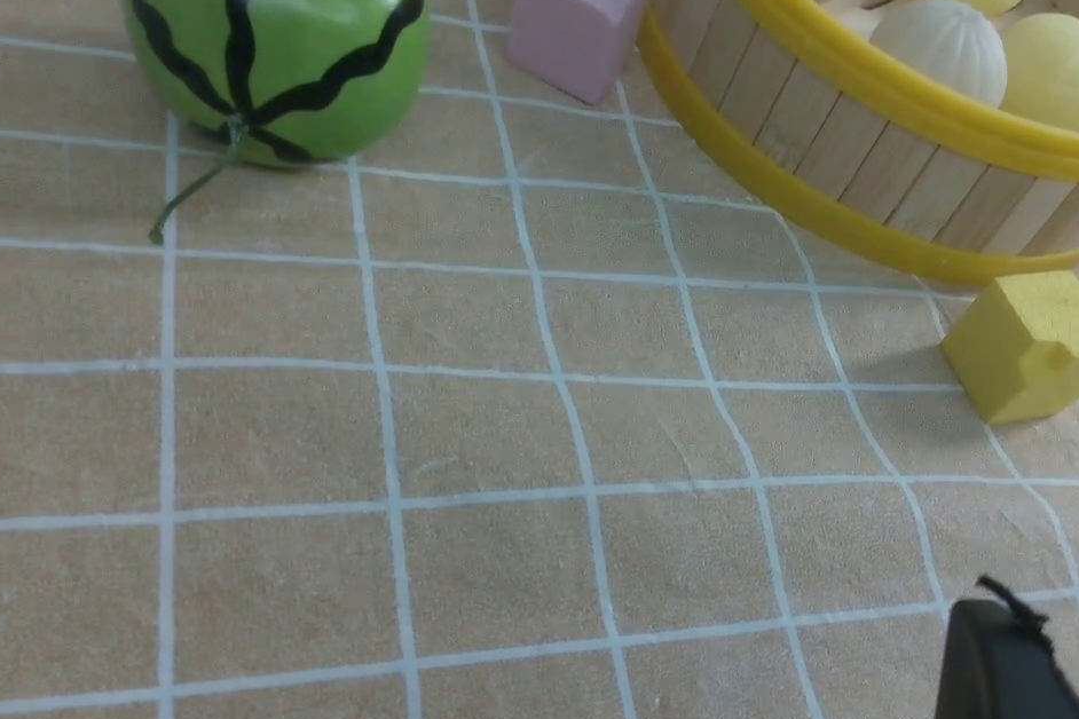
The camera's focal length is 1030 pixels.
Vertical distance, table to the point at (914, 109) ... 59 mm
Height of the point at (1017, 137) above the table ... 63 mm
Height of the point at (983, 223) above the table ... 28 mm
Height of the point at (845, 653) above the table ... 0 mm
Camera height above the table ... 225 mm
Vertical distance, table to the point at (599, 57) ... 18 mm
